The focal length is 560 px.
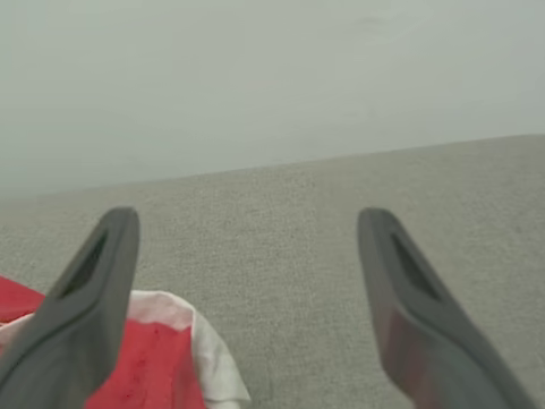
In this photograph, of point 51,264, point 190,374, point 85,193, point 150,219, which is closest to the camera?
point 190,374

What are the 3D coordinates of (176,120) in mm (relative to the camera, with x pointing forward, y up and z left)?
(599, 92, 106)

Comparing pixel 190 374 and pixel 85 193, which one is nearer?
pixel 190 374

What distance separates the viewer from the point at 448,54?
58.2 centimetres

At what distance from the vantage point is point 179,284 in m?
0.326

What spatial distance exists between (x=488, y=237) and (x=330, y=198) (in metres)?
0.109

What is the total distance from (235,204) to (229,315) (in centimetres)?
12.3

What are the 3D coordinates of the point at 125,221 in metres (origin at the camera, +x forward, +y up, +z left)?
(0.098, -0.003, 0.027)

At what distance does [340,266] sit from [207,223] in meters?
0.103

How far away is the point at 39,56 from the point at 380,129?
0.372 m

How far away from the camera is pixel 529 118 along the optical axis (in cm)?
62.4

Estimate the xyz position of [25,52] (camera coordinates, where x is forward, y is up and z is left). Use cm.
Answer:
(55.2, 15.7, 25.5)

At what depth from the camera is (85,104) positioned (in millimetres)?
583

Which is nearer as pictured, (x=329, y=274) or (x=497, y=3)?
(x=329, y=274)

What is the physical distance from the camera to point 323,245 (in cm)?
34.8

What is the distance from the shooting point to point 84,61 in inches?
22.08

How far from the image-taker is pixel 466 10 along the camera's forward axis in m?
0.561

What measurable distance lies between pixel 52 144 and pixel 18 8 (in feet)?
0.484

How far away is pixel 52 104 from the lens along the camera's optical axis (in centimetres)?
58.1

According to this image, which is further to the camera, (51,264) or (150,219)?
(150,219)

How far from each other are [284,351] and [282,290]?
45 mm

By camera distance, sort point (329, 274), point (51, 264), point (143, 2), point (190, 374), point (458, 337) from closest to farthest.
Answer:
point (458, 337)
point (190, 374)
point (329, 274)
point (51, 264)
point (143, 2)

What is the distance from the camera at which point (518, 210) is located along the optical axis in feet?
1.200
